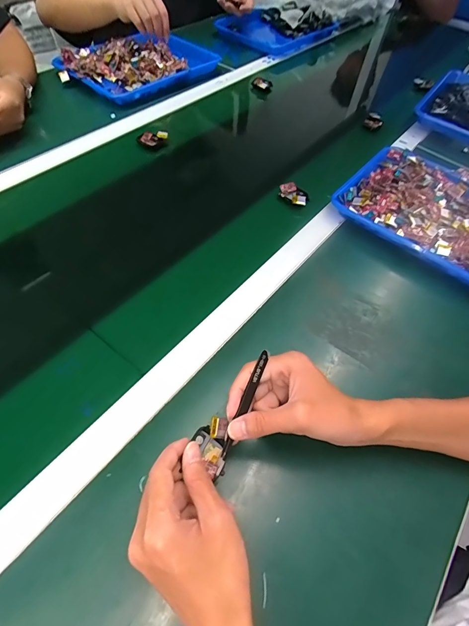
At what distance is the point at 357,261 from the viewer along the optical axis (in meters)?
0.547

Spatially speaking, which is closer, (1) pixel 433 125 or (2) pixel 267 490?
(2) pixel 267 490

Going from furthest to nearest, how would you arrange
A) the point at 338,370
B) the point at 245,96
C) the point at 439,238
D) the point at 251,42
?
1. the point at 245,96
2. the point at 251,42
3. the point at 439,238
4. the point at 338,370

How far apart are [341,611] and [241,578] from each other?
0.113 meters

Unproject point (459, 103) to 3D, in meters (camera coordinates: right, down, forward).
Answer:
(0.504, -0.468, 0.784)

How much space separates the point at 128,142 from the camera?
658 mm

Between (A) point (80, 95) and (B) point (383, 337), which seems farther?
(A) point (80, 95)

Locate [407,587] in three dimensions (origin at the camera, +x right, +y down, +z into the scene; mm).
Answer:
(149, 236, 301)

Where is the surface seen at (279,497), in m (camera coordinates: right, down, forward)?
(0.043, 0.176, 0.335)

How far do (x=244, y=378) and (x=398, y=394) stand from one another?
0.198 m

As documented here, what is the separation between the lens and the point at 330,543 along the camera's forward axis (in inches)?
12.51

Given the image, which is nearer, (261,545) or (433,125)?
(261,545)

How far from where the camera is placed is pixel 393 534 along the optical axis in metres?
0.325

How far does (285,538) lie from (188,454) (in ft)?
0.398

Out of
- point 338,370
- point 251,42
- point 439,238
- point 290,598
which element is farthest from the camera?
point 251,42

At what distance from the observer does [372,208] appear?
0.558m

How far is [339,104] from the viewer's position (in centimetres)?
171.5

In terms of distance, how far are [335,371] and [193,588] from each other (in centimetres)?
26.2

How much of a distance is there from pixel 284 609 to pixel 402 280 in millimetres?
436

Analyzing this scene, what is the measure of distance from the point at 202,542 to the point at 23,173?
0.644 metres

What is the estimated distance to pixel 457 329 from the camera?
47.0 centimetres

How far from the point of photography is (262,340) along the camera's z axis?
1.438 ft

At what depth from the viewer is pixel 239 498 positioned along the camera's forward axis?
0.334 m
